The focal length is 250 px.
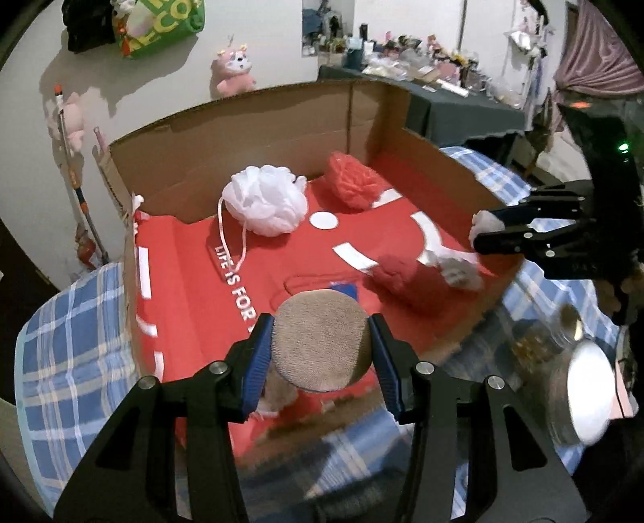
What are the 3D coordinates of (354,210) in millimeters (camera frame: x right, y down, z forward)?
(42, -57, 298)

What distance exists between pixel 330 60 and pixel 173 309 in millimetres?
1249

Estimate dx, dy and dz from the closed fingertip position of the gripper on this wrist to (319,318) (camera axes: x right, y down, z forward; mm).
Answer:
(0, -6, -16)

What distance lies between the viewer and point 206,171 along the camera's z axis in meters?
0.24

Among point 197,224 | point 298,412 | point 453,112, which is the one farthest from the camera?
point 453,112

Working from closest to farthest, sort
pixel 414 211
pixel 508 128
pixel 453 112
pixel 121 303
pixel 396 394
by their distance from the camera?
1. pixel 396 394
2. pixel 121 303
3. pixel 414 211
4. pixel 453 112
5. pixel 508 128

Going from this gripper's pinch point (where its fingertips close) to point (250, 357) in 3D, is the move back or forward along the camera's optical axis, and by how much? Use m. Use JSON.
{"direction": "back", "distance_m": 0.050}

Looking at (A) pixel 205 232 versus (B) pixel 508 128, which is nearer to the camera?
(A) pixel 205 232

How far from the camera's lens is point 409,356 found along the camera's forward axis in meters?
0.08

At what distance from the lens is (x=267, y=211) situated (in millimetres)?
220

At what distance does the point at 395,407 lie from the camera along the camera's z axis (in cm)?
6.4

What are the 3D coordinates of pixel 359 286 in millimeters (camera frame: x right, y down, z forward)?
(37, 27, 227)

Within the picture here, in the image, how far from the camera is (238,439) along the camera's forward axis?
0.436 ft

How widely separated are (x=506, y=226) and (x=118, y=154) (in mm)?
371

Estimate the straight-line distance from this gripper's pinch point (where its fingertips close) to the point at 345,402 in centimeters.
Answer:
7.2

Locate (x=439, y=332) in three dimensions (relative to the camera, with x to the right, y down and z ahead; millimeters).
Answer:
(106, 67, 196)

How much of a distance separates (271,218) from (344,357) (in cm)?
15.8

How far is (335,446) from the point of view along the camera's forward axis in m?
0.14

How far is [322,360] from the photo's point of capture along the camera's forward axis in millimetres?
102

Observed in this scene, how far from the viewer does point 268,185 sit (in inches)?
8.70

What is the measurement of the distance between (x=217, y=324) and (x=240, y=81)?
98.4cm

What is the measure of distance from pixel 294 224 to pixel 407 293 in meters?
0.12

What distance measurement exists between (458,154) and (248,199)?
1.395ft

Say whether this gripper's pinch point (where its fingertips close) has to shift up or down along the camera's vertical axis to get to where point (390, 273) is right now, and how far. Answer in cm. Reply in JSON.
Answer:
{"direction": "up", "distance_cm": 2.0}

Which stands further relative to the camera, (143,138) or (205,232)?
(205,232)

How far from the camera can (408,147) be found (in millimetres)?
306

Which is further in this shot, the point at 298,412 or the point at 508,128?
the point at 508,128
